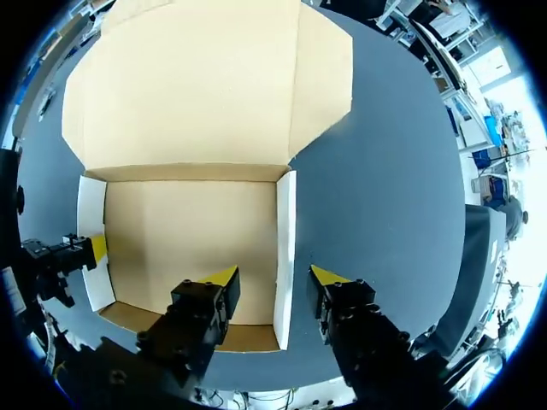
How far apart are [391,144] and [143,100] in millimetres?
263

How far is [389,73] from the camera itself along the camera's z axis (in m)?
0.20

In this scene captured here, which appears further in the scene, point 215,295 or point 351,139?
point 351,139

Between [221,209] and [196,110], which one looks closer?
[196,110]

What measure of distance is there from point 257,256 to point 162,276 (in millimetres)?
96

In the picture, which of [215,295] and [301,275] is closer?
[215,295]

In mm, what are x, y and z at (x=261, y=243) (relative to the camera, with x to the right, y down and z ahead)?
(-13, 33, 155)

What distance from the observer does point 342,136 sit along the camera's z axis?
175 mm

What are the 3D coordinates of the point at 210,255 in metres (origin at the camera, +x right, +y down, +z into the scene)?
(-0.057, 0.045, 0.148)

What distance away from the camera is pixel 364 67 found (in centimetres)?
19.3

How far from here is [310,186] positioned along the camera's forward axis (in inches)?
6.53

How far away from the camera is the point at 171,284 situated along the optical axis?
0.458ft

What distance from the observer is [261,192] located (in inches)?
6.19

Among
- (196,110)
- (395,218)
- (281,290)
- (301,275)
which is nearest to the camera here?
(196,110)

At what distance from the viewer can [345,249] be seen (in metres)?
0.17

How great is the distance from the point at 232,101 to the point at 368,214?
168 mm

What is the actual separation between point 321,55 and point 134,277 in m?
0.25

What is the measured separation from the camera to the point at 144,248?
136 millimetres

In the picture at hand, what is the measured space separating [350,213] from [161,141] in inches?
7.03

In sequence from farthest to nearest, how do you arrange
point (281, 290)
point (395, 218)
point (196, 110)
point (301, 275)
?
point (395, 218) → point (301, 275) → point (281, 290) → point (196, 110)

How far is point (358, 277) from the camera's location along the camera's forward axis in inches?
6.74

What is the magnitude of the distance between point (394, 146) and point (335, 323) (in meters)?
0.22

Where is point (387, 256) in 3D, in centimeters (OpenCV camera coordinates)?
(13.4, 6.1, 17.9)
